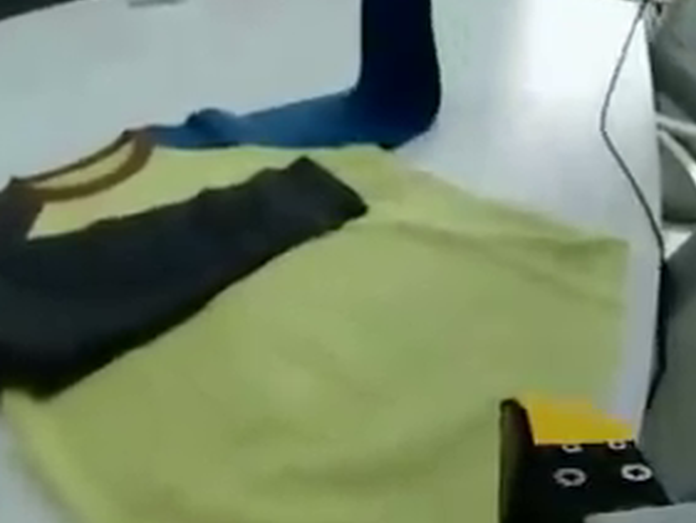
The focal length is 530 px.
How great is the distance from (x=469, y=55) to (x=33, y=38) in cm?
73.3

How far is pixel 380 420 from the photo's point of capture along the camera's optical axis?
250 mm

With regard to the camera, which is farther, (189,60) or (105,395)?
(189,60)

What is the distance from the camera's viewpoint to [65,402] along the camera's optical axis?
0.23m

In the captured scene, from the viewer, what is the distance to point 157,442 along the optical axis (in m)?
0.22

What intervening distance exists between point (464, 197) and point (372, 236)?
0.324ft

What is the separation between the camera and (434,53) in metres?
0.49

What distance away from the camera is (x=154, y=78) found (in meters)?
0.58

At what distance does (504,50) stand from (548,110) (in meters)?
0.26

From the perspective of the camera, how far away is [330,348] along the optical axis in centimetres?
28.4

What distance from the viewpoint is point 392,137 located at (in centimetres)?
48.5

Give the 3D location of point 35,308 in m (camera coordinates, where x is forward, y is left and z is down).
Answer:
(0.262, 0.175, 0.033)

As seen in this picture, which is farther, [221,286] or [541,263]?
[541,263]

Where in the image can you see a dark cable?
(608,120)

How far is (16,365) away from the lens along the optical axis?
21.9cm

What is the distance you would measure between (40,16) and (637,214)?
1091 millimetres

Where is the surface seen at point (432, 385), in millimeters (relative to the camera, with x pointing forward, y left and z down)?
(269, -45, 65)

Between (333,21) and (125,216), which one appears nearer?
(125,216)
